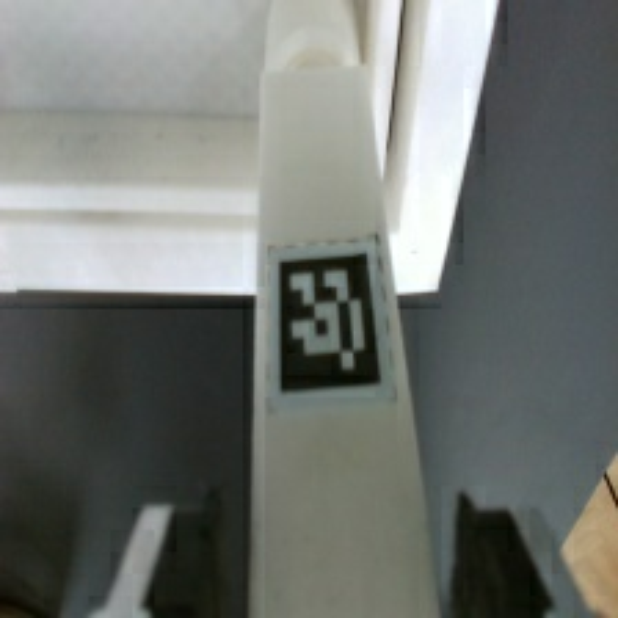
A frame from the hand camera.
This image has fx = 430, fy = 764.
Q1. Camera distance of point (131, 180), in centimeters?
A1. From the viewpoint of this photo, point (131, 180) is 15.6 centimeters away.

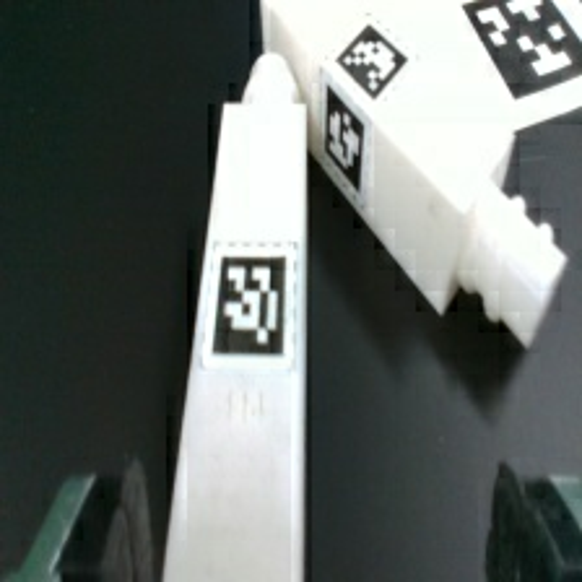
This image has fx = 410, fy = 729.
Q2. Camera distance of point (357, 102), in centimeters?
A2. From the viewpoint of this photo, point (357, 102) is 14.7 centimeters away.

